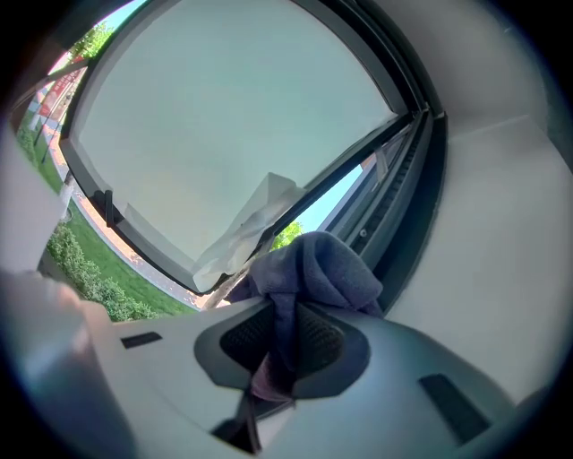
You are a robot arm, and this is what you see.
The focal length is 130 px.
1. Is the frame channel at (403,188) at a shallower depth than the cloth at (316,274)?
no
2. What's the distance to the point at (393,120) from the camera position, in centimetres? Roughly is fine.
It's roughly 24 centimetres from the lens.
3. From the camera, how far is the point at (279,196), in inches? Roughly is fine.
11 inches or so.
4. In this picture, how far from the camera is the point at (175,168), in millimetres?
Maybe 237 millimetres.
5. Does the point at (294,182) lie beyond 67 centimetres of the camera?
no
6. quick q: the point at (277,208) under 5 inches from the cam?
no
